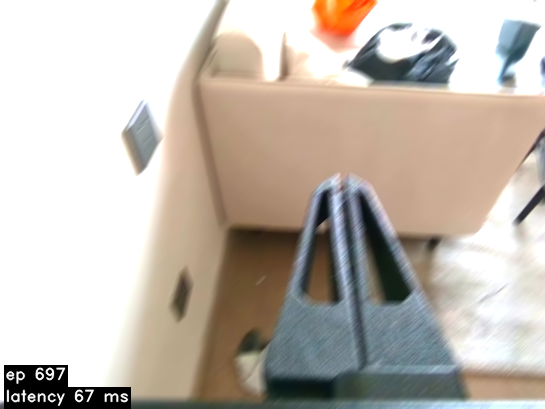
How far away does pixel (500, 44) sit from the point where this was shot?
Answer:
2.42m.
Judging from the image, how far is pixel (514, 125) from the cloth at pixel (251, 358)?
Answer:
0.93m.
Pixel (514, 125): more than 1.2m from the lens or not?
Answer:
No.
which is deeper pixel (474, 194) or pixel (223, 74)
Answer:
Pixel (474, 194).
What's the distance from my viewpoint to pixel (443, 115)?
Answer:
0.85m.
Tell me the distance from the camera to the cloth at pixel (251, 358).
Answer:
1.07m.
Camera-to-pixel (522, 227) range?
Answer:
1.37m.
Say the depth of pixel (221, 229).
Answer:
1.24m.
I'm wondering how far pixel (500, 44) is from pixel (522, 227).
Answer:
1.70m.
